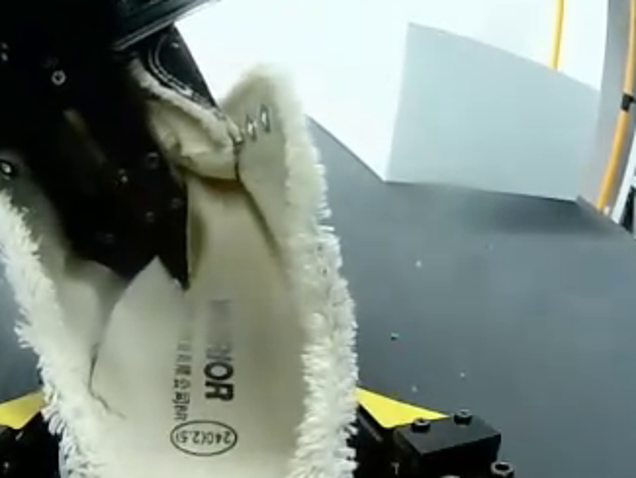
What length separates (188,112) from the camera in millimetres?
140

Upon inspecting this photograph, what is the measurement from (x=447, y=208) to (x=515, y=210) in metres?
0.093

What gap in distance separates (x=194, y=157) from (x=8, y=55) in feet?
0.253

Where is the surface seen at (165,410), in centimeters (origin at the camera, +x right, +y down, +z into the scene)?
(-3.9, 4.7, 9.9)

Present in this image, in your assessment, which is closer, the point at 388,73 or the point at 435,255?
the point at 435,255

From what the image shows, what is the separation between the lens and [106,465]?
2.63 inches

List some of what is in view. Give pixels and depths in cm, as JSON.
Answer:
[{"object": "cream shoe", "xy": [204, 375], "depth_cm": 11.3}]

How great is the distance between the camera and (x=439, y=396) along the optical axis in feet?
0.505

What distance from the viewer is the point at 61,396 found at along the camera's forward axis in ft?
0.230

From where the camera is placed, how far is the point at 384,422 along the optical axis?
0.288 feet

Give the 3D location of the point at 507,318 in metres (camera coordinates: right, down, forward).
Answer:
(0.108, 0.041, 0.210)

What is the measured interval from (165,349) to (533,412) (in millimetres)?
153

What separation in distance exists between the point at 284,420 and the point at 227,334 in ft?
0.122

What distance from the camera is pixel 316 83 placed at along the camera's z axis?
533 mm

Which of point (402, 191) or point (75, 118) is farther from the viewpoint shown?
point (402, 191)

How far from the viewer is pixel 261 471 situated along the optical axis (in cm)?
8.9

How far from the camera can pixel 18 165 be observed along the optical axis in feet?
0.376

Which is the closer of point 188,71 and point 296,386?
point 296,386
